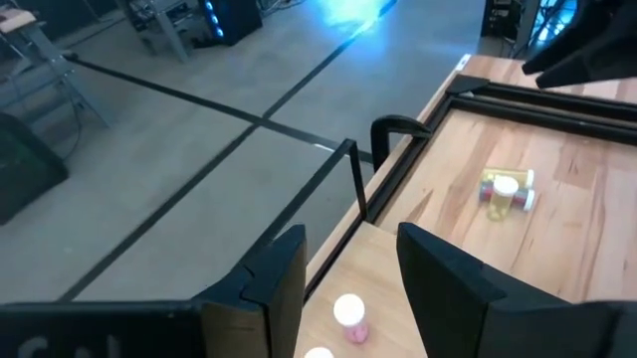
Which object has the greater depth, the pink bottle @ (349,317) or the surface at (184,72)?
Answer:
the surface at (184,72)
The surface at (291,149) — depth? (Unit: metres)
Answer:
1.938 m
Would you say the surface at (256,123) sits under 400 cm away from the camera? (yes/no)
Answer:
yes
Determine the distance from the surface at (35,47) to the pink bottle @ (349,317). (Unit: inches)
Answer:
112.0 in
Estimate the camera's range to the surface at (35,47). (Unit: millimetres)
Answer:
2112 mm
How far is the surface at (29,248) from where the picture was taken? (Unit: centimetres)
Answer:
178.7 cm
